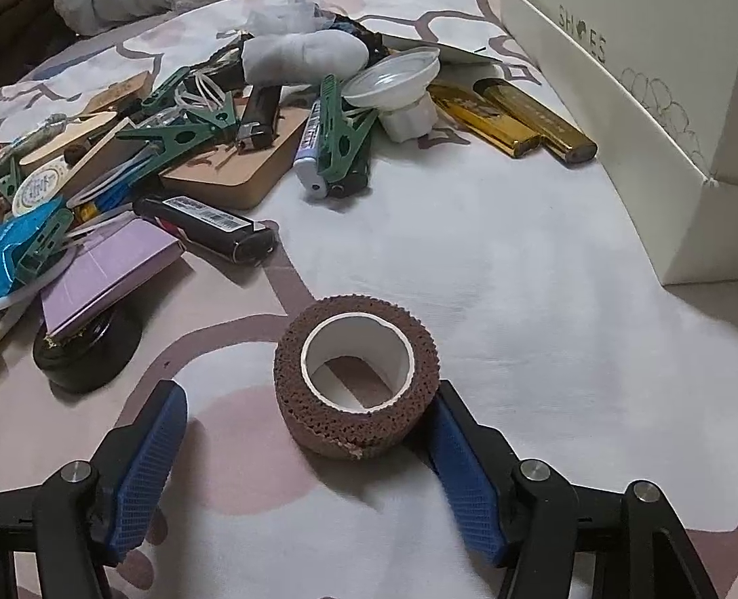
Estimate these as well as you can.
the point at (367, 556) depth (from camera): 8.9 cm.
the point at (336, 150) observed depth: 16.4 cm.
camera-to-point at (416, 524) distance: 9.4 cm.
